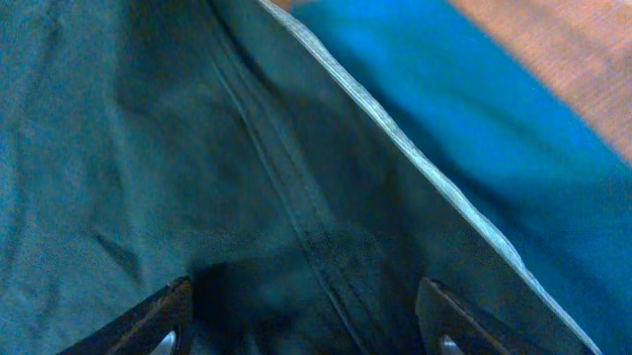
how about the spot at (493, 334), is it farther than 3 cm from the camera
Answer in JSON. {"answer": true}
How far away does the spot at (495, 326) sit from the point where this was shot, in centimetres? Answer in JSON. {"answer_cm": 6.3}
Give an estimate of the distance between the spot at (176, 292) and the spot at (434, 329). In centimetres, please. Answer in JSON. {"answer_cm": 6.9}
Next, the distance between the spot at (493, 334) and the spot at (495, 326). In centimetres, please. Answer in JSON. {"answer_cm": 0.2}
